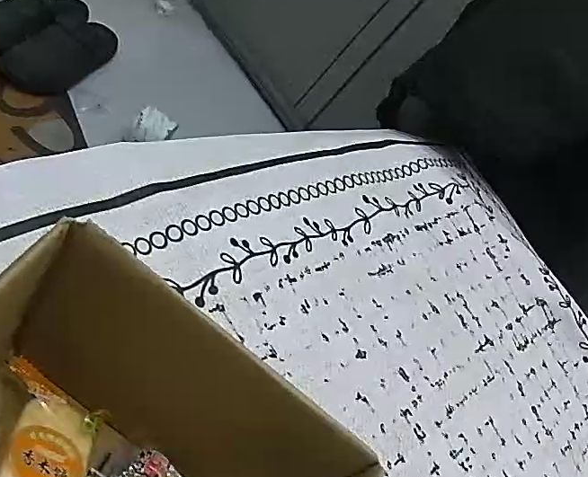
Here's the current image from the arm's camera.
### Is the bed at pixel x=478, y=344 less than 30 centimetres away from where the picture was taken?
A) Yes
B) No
B) No

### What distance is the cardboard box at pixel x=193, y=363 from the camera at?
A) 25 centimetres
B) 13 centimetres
A) 25 centimetres

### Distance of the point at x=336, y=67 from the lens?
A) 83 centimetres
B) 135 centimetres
B) 135 centimetres

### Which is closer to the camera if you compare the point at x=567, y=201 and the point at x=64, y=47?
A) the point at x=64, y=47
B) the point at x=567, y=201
B) the point at x=567, y=201

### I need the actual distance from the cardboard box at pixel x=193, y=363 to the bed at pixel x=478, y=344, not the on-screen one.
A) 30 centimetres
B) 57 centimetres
A) 30 centimetres

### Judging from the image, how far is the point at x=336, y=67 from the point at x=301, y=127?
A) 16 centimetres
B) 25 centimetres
A) 16 centimetres

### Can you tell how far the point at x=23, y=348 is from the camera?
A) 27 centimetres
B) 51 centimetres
A) 27 centimetres

